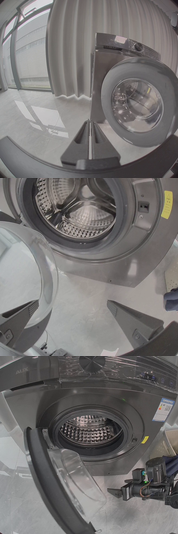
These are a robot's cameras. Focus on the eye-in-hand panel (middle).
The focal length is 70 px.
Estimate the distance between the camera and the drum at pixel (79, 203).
35.5cm
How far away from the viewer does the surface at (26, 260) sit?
90.1cm
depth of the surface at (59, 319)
44.0cm
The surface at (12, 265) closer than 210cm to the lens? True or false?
True
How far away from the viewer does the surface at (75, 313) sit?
45.3cm
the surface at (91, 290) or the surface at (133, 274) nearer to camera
The surface at (133, 274)
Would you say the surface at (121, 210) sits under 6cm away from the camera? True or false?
False
